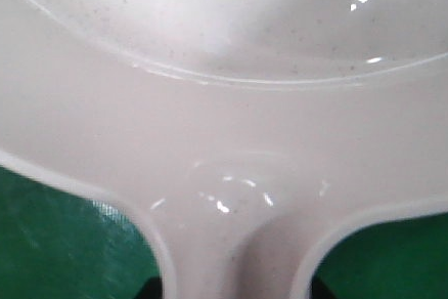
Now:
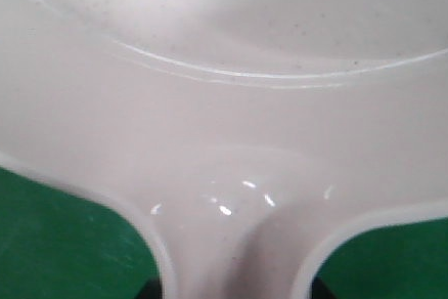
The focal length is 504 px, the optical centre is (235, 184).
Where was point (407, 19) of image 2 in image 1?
[403, 17]
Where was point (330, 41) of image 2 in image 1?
[326, 42]
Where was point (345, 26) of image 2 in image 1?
[340, 26]
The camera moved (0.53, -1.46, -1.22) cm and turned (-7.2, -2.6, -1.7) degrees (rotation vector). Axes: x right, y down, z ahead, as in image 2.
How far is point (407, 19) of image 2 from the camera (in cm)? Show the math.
Match in image 1: (403, 17)
Lens distortion: small
With the camera's turn undone = (403, 17) rotated by (7.2, 2.6, 1.7) degrees = (445, -54)
Parallax in y = -54 - 19 = -73 px
Pixels from centre = -54 - 184 = -238 px
Depth = (focal length * move down - pixels from centre * move ahead) / parallax = (504 * (-1.46) - (-238) * (-1.22)) / (-73) = (-735.84 - 290.36) / (-73) = -1026.2 / (-73) = 14.1 cm
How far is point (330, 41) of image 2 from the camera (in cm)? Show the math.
Match in image 1: (326, 42)
Lens distortion: small
With the camera's turn undone = (326, 42) rotated by (7.2, 2.6, 1.7) degrees = (360, -28)
Parallax in y = -28 - 41 = -69 px
Pixels from centre = -28 - 184 = -212 px
Depth = (focal length * move down - pixels from centre * move ahead) / parallax = (504 * (-1.46) - (-212) * (-1.22)) / (-69) = (-735.84 - 258.64) / (-69) = -994.48 / (-69) = 14.4 cm
